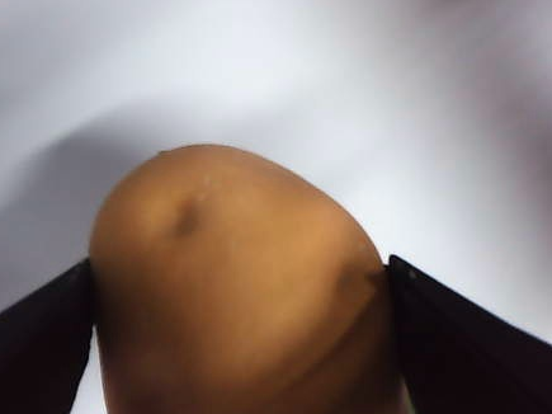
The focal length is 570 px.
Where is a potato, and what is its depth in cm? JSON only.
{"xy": [245, 330], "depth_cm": 10.0}
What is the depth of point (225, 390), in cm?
9.8
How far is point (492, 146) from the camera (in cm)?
24.8
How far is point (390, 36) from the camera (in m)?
0.244
